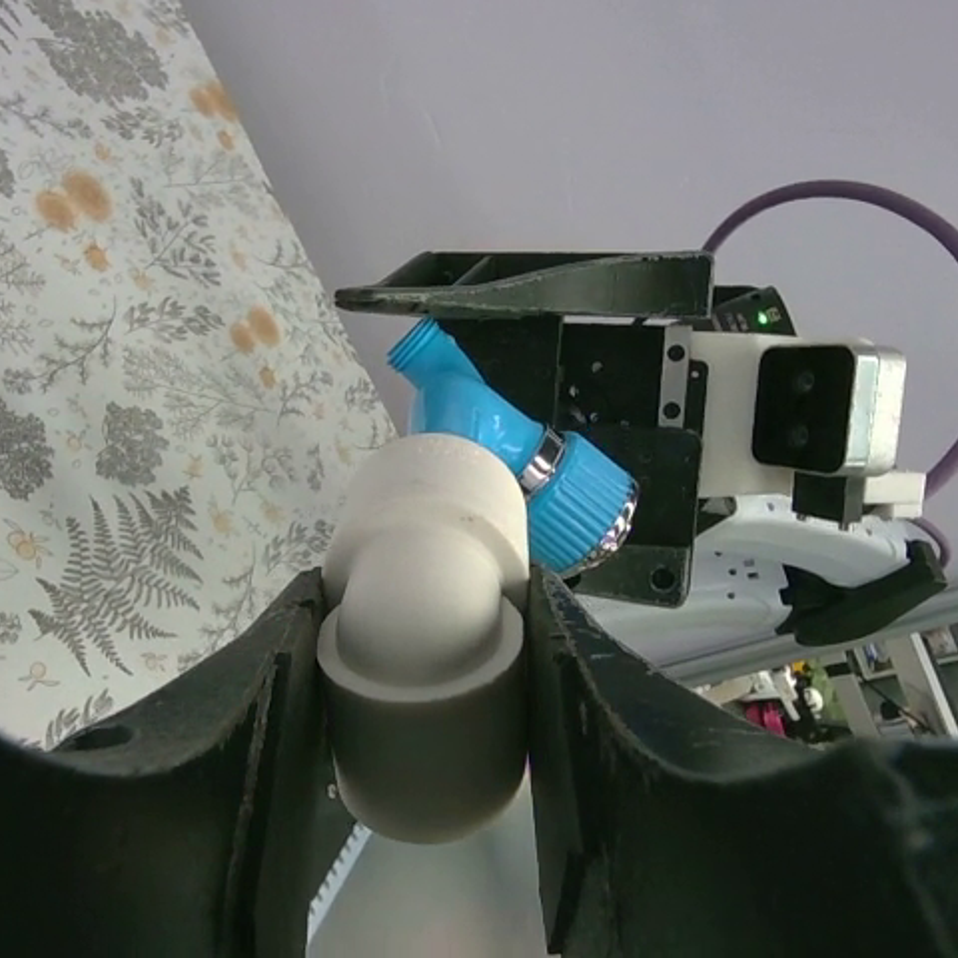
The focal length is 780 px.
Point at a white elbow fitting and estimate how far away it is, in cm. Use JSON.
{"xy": [420, 643], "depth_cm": 11.4}
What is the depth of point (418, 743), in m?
0.115
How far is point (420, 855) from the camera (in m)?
0.621
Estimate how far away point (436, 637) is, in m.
0.114
